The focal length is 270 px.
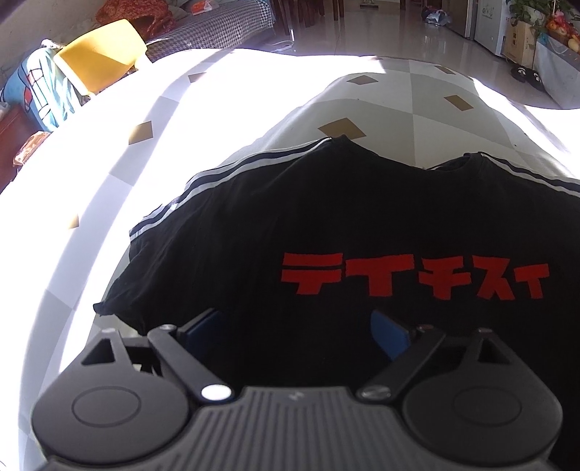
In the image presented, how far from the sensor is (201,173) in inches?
10.33

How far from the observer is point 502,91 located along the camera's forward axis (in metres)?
1.06

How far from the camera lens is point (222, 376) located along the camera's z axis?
15.6 cm

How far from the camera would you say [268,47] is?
4.454 feet

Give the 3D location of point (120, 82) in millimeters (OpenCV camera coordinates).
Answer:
(-389, -369, 416)

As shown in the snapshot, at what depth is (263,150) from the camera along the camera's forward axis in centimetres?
30.3

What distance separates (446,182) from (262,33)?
1787 millimetres

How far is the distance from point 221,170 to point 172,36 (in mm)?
898

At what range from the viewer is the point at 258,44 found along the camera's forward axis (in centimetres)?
131.4

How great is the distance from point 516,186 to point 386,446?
27.9 centimetres

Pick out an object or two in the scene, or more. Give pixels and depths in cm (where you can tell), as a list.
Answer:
- checked tablecloth (428, 120): 31.0 cm
- black T-shirt (362, 217): 19.4 cm
- yellow chair (101, 50)
- checked sofa (217, 25): 90.4 cm

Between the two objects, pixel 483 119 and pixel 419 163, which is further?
pixel 483 119

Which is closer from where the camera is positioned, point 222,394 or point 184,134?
point 222,394

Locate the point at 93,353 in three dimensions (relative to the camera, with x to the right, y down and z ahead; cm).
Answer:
(-7.3, 3.7, 7.2)

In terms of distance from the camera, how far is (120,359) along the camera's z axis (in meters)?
0.07

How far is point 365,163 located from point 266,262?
0.382 ft

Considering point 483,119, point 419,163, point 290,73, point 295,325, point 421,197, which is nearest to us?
point 295,325

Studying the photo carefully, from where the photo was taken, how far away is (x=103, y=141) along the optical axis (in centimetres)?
34.0
